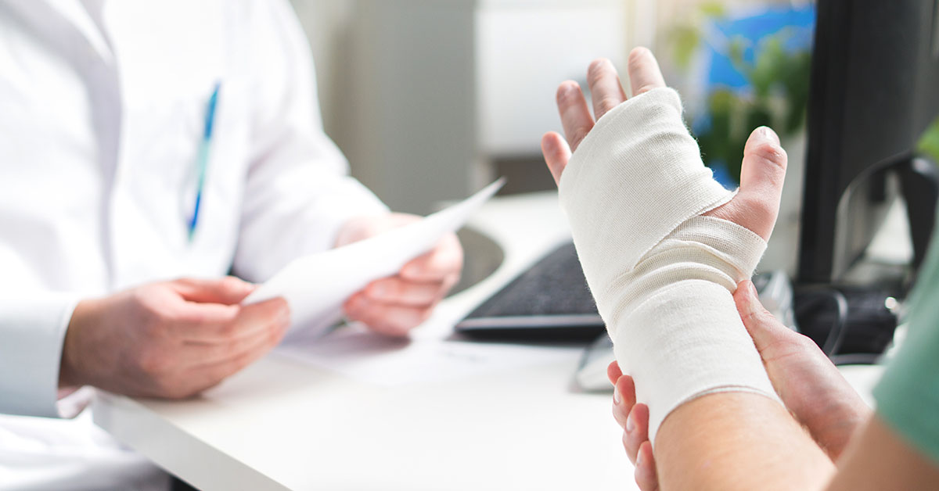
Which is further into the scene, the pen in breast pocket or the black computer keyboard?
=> pen in breast pocket
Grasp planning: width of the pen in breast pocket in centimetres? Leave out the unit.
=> 1.1
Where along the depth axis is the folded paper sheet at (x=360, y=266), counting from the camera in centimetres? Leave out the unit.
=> 72.5
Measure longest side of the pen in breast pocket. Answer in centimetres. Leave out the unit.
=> 15.2
